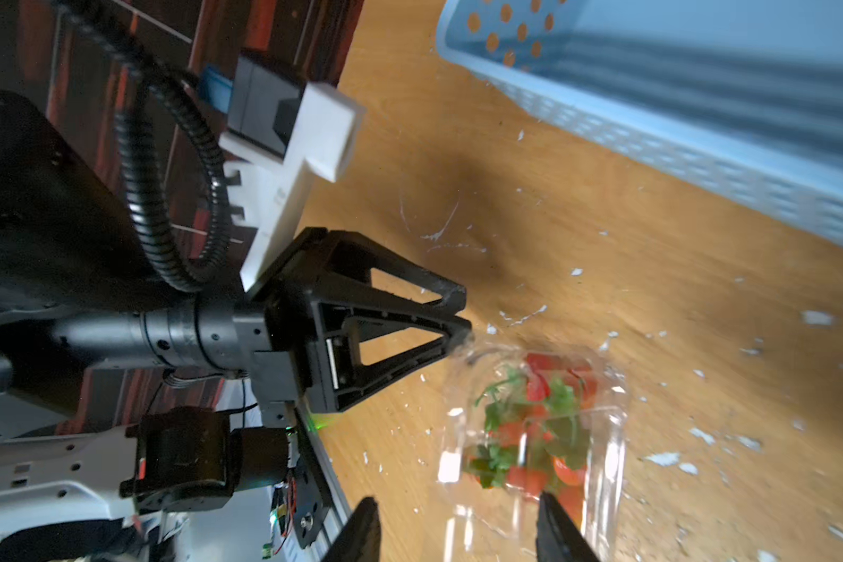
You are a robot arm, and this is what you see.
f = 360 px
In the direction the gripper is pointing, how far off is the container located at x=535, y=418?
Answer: 3.3 inches
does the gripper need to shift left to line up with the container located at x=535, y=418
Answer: no
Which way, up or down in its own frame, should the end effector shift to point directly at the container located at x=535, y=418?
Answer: down
